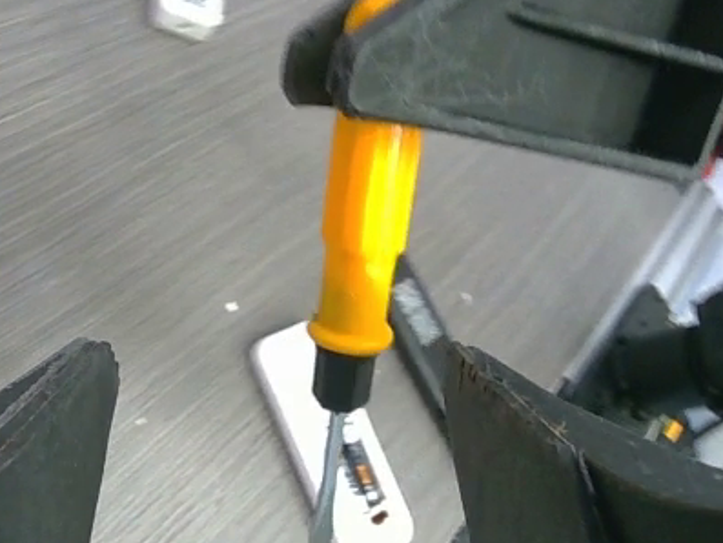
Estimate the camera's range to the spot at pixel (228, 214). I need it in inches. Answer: Roughly 15.8 in.
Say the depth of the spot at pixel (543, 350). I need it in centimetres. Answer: It's about 53.9 cm away.
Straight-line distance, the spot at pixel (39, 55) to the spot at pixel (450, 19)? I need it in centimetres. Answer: About 30.0 cm.
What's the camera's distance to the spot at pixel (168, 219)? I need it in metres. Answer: 0.376 m, roughly.
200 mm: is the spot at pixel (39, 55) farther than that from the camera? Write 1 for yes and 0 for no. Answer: 1
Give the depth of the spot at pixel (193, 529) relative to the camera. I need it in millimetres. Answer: It's 334 mm away.
